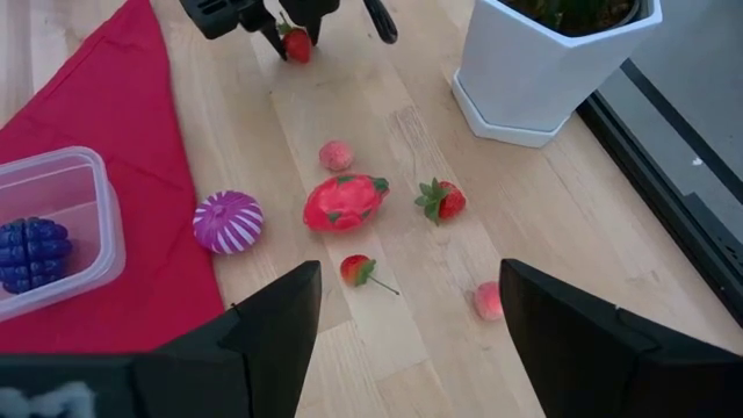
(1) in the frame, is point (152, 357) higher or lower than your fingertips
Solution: Lower.
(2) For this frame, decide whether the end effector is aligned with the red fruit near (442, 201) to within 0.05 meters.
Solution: No.
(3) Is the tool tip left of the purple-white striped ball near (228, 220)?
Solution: No.
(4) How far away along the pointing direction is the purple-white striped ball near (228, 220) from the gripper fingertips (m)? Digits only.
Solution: 0.18
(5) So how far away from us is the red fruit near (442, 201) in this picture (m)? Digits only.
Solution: 0.33
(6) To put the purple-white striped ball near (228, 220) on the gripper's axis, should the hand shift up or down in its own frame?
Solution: down
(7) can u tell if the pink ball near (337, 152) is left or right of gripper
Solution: left
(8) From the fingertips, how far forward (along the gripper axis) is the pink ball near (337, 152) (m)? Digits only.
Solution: 0.25
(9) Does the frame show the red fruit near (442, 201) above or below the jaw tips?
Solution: Above.
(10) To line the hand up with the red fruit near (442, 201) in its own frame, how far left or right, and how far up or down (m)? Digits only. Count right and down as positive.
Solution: [0.05, 0.05]
